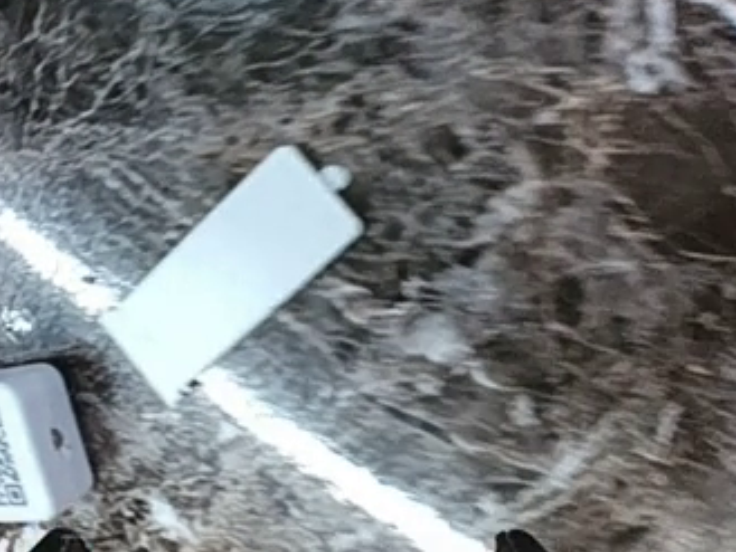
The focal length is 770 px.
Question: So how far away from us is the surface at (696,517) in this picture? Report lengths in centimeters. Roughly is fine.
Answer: About 15 cm

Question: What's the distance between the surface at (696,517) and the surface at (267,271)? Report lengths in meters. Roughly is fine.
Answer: About 0.11 m

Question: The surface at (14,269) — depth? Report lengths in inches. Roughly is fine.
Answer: About 7 in

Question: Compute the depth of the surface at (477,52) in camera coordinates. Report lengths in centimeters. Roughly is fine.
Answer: About 15 cm

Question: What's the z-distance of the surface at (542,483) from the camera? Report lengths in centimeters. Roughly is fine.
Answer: About 16 cm

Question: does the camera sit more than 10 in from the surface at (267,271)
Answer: No

